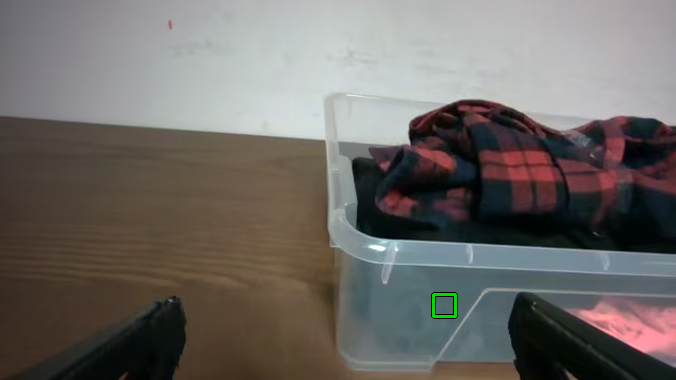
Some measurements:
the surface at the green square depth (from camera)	21.8 centimetres.
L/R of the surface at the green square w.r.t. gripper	Right.
